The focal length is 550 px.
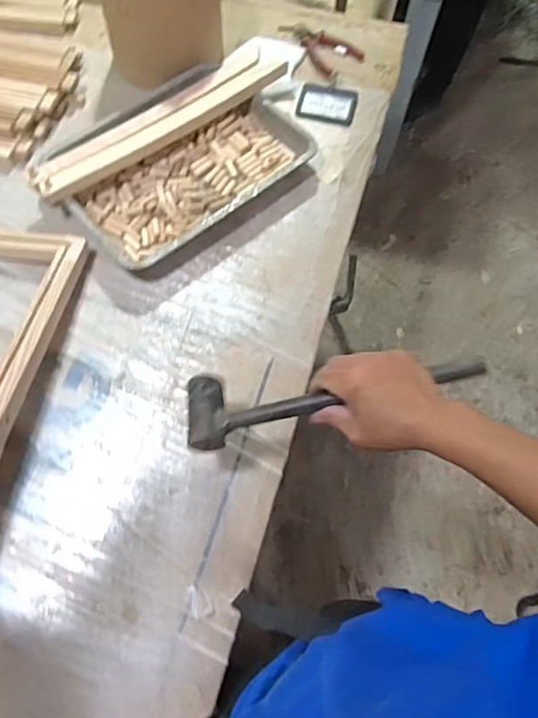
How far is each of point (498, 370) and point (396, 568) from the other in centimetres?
63.4

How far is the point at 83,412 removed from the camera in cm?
74.5

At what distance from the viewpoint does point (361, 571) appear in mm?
1422

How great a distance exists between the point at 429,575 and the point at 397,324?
68.9 cm

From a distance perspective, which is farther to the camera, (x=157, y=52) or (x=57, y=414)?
(x=157, y=52)

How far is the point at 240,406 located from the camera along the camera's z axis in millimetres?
760

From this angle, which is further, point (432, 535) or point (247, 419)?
point (432, 535)

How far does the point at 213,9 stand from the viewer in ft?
2.99

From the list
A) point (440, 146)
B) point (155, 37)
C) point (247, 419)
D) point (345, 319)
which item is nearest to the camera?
point (247, 419)

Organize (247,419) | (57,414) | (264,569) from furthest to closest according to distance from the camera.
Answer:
1. (264,569)
2. (57,414)
3. (247,419)

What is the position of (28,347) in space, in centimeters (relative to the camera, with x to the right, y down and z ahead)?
(-31.5, -1.5, 69.8)

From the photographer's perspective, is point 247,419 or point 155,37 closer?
point 247,419

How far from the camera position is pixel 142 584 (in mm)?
670

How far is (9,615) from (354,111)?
37.00 inches

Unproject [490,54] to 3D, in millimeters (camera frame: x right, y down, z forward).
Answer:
(830, -1155, 2088)

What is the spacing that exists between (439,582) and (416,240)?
1018 millimetres

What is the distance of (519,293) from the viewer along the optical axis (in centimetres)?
174.6

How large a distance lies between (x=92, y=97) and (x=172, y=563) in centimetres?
81.8

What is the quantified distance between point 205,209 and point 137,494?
0.45 metres

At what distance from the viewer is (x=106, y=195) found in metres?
0.87

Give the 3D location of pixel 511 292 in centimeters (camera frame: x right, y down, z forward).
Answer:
(73.7, -20.9, 175.2)

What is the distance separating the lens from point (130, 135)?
856 millimetres

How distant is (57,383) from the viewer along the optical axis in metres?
0.75
